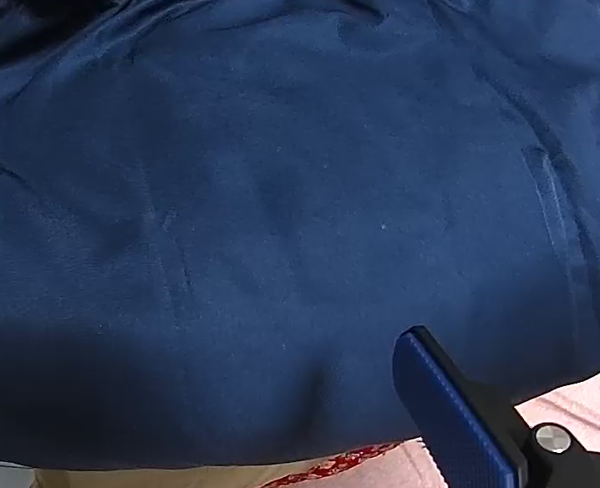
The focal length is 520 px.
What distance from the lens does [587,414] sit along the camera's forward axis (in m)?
0.489

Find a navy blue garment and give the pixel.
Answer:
(273, 158)

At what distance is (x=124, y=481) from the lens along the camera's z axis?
247 mm

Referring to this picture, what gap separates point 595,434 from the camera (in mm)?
479

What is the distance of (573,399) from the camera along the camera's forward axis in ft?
1.633
